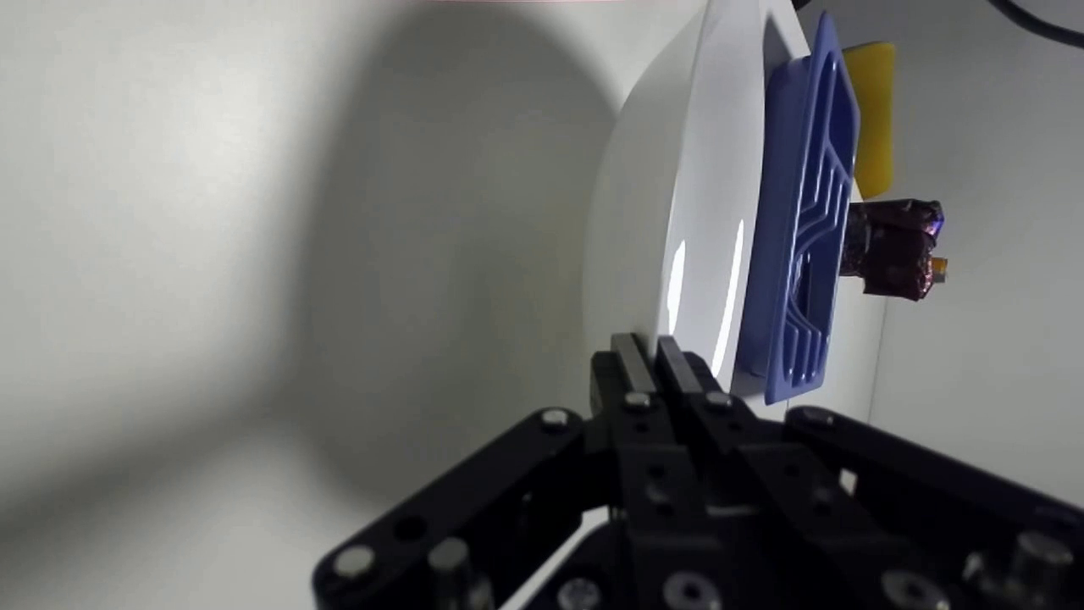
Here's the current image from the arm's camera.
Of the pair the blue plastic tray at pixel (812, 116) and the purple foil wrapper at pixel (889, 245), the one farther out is the purple foil wrapper.
